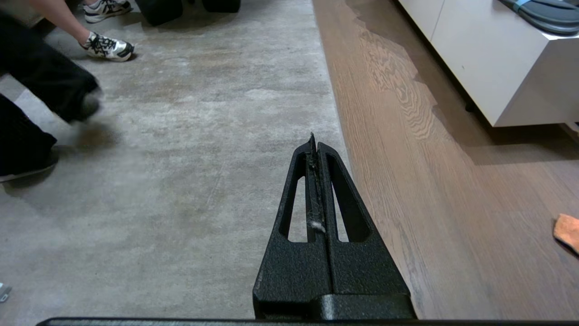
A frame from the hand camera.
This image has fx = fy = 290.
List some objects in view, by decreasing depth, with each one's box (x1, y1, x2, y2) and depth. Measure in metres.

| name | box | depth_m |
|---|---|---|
| white black sneaker | [81, 32, 134, 62] | 1.459 |
| white black sneaker | [0, 151, 58, 183] | 1.061 |
| white cabinet | [430, 0, 579, 126] | 0.838 |
| orange cloth | [554, 214, 579, 255] | 0.801 |

